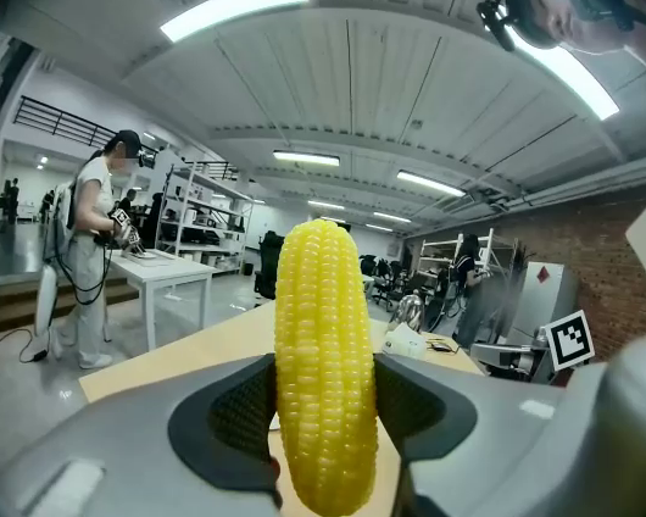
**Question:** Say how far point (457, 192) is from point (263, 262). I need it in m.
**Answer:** Approx. 3.25 metres.

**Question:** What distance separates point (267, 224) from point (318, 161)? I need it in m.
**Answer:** Approx. 3.09 metres.

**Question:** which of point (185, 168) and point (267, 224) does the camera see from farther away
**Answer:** Point (267, 224).

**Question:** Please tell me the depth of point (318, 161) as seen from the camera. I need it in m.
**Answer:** Approx. 2.92 metres.

